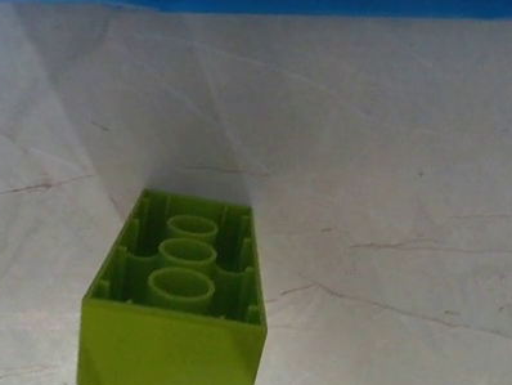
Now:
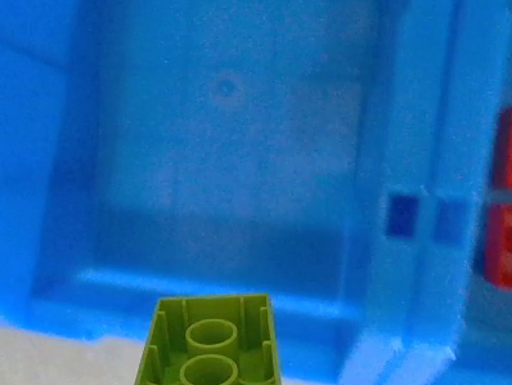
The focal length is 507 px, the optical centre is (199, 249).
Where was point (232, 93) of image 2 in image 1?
out of view
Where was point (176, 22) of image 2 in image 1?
out of view
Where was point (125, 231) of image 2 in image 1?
out of view
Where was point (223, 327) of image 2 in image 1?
moved
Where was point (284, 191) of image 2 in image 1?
out of view
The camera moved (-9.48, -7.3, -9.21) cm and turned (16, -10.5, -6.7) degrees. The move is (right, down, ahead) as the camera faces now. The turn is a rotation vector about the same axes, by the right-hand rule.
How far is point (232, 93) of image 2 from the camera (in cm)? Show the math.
In image 1: out of view, so can't triangulate
Depth by eye ≈ 23.7 cm
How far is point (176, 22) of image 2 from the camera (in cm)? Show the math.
In image 1: out of view, so can't triangulate
Depth by eye ≈ 24.0 cm
